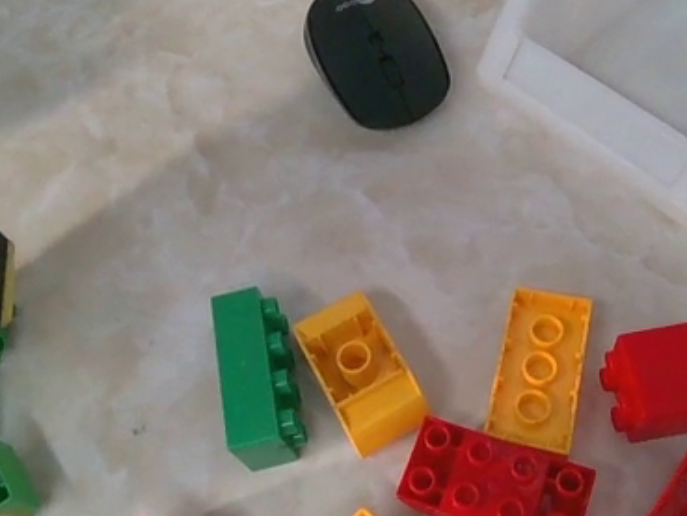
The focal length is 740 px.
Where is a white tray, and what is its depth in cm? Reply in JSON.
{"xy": [682, 176], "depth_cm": 28.0}
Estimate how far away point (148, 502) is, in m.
0.285
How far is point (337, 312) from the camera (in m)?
0.293
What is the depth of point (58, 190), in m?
0.367
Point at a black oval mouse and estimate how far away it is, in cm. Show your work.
Pixel: (377, 51)
Endpoints: (324, 82), (429, 22)
Size in pixels = sqrt((429 - 324)^2 + (82 - 22)^2) = 121 px
Actual size ≈ 6.0 cm
Depth = focal length * actual size / size in pixels = 740 * 6.0 / 121 = 36.7 cm
